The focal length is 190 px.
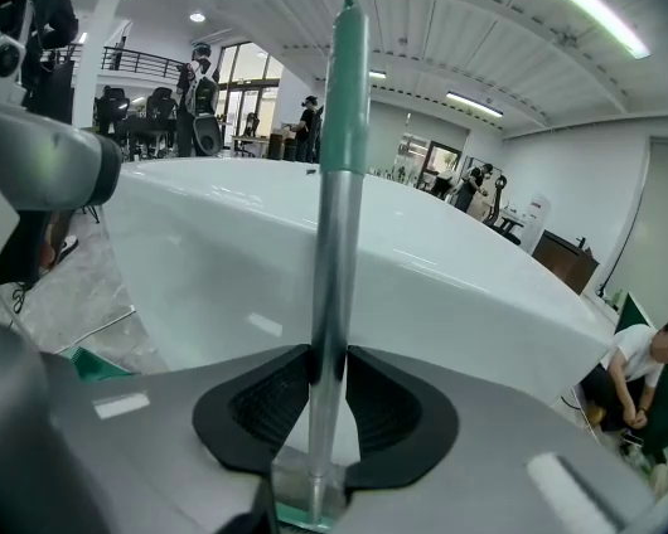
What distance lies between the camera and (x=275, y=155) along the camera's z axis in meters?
0.528

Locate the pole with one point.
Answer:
(330, 257)

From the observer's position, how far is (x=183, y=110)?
125.1cm

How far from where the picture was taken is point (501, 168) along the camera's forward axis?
3.440 metres

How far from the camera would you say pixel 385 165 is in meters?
4.629

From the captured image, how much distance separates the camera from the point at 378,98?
387.2cm

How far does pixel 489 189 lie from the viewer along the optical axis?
11.646 ft
